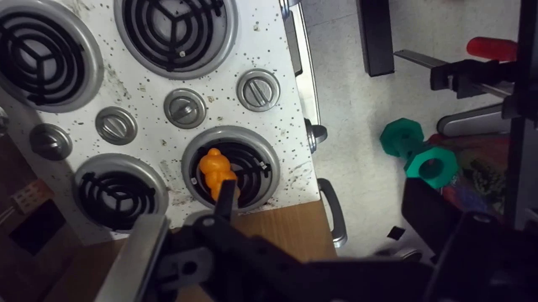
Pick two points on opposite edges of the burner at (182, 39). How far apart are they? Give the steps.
True span ≈ 12.6 cm
Endpoints: (122, 39), (233, 39)
Apparent span = 233 − 122 = 111 px
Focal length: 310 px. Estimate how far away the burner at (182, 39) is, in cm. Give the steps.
Depth = focal length × true span / apparent span = 310 × 12.6 / 111 = 35.2 cm
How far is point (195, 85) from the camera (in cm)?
37.7
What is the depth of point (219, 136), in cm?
39.4
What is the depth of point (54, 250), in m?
0.441
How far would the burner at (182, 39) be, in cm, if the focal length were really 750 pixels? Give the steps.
Depth = focal length × true span / apparent span = 750 × 12.6 / 111 = 85.1 cm
